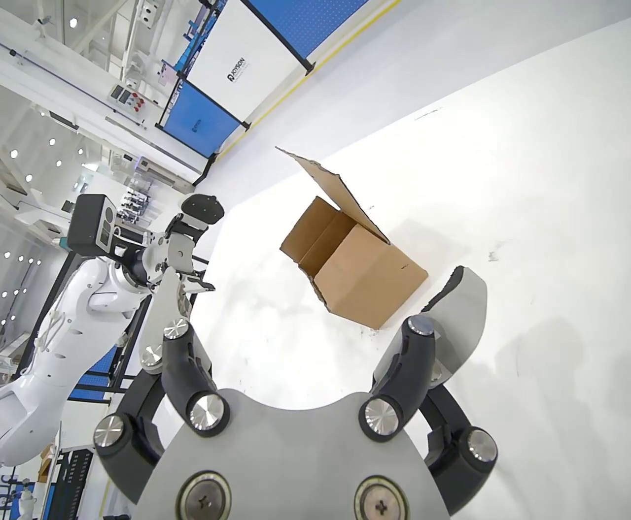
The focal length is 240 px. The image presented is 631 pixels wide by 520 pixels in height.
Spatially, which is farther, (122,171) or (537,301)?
(122,171)

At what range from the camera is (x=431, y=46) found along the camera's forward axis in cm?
127.6

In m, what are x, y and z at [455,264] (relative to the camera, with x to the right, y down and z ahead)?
(0.156, 0.010, 0.223)

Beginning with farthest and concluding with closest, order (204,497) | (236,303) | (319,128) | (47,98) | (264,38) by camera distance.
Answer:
(47,98) → (264,38) → (319,128) → (236,303) → (204,497)

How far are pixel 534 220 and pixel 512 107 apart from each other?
5.48 inches

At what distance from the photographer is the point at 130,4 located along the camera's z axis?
3.188 meters

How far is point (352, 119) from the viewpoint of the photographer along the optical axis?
1645mm

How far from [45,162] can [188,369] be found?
19.897ft

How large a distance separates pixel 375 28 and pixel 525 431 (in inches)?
105.18

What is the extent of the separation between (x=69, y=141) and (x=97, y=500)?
17.554 feet

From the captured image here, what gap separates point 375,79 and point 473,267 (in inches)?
75.27

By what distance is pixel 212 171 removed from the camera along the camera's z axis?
4163 millimetres

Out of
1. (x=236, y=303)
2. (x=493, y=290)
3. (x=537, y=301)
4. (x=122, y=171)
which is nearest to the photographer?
(x=537, y=301)

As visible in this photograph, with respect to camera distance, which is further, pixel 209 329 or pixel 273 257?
pixel 209 329

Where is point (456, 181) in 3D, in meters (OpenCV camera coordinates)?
(0.178, -0.081, 0.250)

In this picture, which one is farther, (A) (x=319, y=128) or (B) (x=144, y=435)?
(A) (x=319, y=128)

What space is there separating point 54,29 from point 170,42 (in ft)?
4.958

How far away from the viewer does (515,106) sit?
0.732 ft

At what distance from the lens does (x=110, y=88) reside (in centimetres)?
299.5

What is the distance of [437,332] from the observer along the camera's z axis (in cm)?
7.8

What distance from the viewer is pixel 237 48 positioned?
2.453 m

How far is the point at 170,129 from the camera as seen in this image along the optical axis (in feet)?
12.161

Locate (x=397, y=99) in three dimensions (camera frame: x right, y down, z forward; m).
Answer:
(0.607, -0.937, 1.361)
